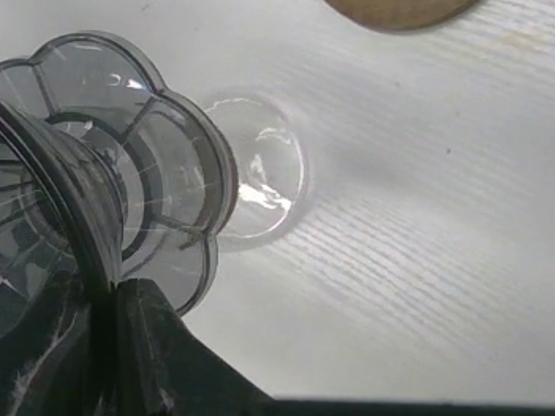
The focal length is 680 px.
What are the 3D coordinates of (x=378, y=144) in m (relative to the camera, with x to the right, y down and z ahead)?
(0.048, -0.032, 0.363)

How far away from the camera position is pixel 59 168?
12.2cm

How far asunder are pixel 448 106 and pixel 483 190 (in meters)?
0.043

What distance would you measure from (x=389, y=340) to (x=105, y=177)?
247 millimetres

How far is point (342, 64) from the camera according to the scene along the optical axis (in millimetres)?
365

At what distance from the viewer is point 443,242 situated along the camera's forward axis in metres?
0.359

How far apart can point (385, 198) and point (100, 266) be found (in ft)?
0.844

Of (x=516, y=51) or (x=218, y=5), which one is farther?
(x=218, y=5)

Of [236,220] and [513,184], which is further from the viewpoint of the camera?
[236,220]

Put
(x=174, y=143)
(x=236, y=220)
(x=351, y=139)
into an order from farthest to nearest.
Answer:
(x=236, y=220) → (x=351, y=139) → (x=174, y=143)

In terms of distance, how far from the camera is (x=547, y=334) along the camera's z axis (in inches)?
13.69

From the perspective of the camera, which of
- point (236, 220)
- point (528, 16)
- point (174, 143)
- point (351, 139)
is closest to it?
point (174, 143)

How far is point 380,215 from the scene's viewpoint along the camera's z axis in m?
0.367

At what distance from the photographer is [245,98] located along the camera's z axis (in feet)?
1.261

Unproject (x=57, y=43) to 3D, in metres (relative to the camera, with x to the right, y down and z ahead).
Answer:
(-0.063, -0.048, 0.189)

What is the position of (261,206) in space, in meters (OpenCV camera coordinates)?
(-0.010, -0.001, 0.389)

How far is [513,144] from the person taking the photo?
342mm

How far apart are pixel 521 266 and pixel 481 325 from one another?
3.4 cm

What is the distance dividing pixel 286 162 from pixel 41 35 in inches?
7.40

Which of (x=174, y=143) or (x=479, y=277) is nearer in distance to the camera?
(x=174, y=143)

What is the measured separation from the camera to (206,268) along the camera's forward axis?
0.682 ft

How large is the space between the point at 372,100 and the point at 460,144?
0.153ft

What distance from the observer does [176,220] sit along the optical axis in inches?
7.55
